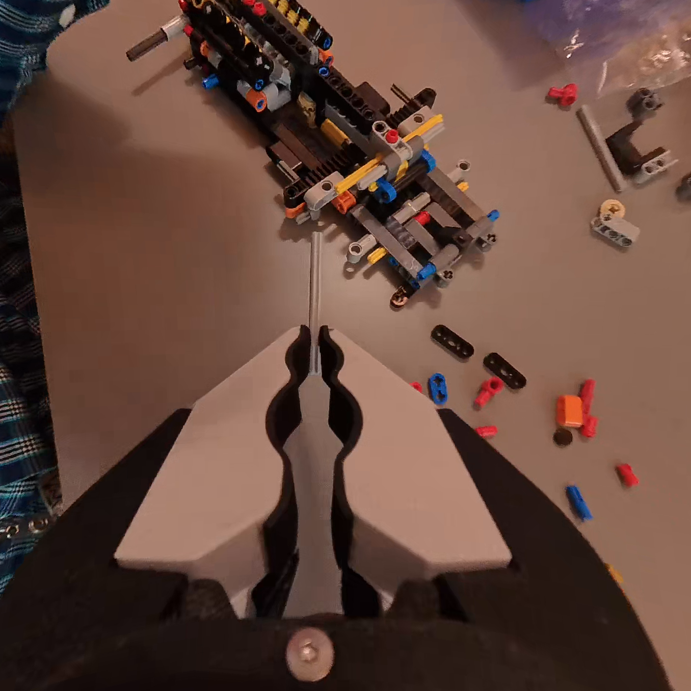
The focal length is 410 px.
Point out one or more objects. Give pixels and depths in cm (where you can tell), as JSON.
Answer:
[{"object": "thin grey axle rod", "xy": [314, 284], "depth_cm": 15.5}, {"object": "table", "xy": [154, 251], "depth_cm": 21.4}, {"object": "clear plastic bag", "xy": [672, 3]}, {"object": "half-built lego model", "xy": [334, 130], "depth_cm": 22.9}]

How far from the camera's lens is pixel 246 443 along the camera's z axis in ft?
0.270

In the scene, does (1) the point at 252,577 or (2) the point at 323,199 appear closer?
(1) the point at 252,577

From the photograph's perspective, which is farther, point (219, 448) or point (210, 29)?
point (210, 29)

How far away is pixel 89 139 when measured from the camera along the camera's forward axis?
0.226 meters

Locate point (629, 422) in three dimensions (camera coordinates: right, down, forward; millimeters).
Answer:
(141, 41, 217)

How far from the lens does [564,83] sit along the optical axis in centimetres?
26.5

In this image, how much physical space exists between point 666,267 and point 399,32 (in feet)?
0.672

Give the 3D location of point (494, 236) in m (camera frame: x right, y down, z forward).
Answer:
(0.074, -0.054, 0.221)

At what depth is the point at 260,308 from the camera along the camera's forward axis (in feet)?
0.697

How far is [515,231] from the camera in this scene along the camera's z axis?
23.8 centimetres

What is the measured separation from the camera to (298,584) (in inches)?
7.14

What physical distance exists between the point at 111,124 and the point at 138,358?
0.449 ft

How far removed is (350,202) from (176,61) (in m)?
0.138

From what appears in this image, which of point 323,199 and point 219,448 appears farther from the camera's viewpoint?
point 323,199

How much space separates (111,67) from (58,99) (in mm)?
36

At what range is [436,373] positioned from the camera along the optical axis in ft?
0.700

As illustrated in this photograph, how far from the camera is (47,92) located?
230 millimetres
